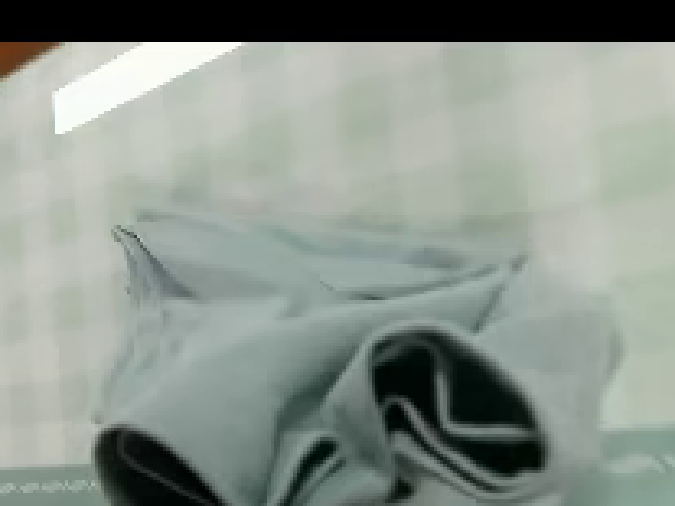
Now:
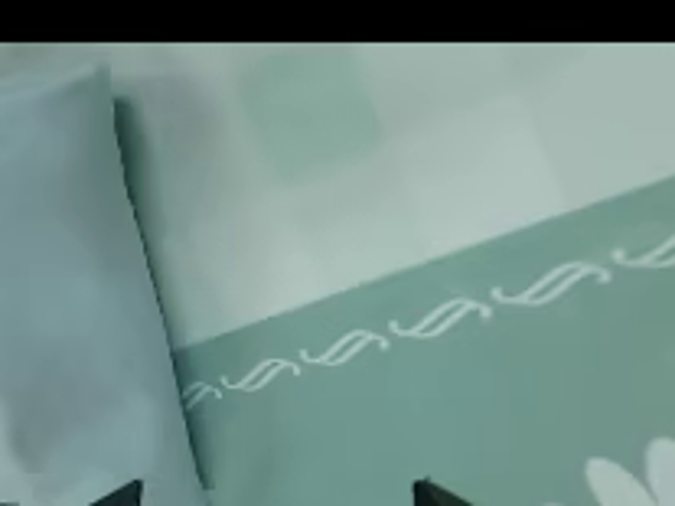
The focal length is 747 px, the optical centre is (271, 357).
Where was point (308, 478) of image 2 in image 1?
out of view
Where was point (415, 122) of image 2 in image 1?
out of view
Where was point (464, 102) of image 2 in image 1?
out of view
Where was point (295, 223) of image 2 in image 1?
[622, 355]
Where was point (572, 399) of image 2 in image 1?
out of view
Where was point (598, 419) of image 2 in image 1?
out of view
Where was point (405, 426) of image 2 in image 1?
[666, 504]
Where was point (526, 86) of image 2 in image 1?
out of view
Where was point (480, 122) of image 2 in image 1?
out of view
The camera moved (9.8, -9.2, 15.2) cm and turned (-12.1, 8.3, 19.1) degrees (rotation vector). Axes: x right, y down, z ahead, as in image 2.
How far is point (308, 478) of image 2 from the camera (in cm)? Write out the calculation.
In image 1: out of view, so can't triangulate
Depth ≈ 28.4 cm
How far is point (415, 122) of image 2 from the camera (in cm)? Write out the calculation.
In image 1: out of view, so can't triangulate
Depth ≈ 23.4 cm
